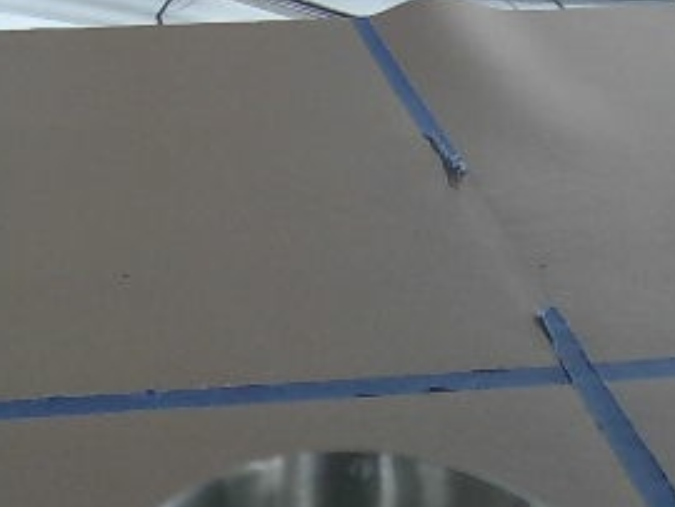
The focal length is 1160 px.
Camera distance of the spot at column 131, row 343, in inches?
Estimated at 15.1 in.
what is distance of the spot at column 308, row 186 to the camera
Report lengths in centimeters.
Roughly 49.9 cm.
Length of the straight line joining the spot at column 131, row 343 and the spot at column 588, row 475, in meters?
The distance is about 0.153 m.
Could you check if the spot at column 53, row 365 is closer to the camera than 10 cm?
no
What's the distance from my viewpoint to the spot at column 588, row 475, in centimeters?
32.6 cm from the camera.
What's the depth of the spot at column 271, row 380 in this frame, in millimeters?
Its depth is about 365 mm.
